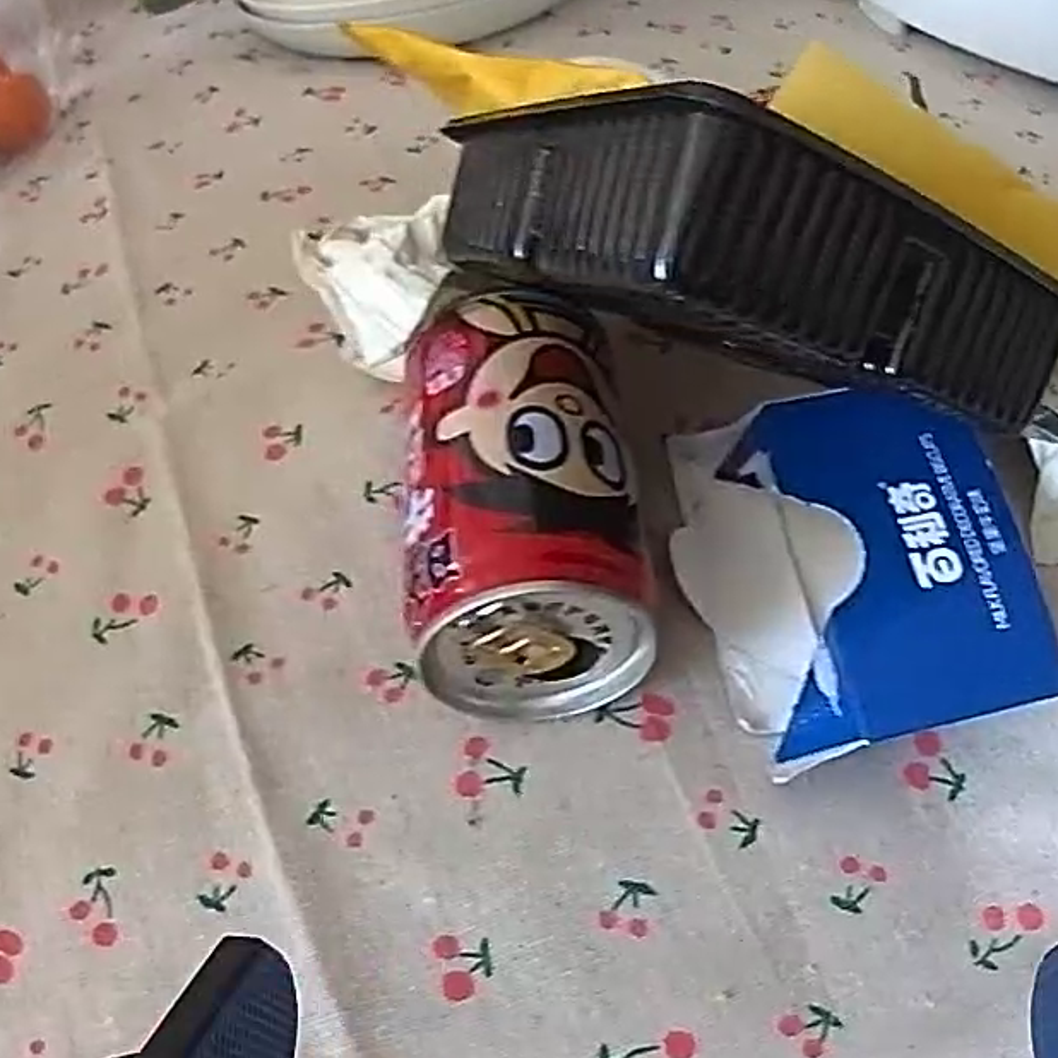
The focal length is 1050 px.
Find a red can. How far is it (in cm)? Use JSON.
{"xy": [521, 495], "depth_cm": 19.3}
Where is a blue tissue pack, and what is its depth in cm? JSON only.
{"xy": [882, 574], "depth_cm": 21.9}
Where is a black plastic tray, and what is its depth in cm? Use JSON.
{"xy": [752, 240], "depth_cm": 15.5}
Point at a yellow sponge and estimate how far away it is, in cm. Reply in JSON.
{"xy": [933, 161], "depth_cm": 21.9}
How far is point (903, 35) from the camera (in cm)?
42.3
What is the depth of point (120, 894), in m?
0.195
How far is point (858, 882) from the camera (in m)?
0.211
